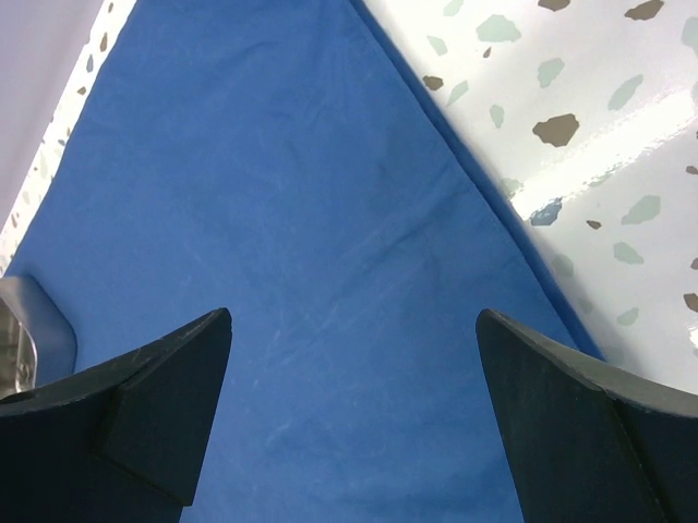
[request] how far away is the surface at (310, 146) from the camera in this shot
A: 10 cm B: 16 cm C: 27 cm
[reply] C: 27 cm
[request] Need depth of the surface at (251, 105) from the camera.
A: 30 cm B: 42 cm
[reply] A: 30 cm
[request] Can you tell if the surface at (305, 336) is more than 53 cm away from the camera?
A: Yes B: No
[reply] B: No
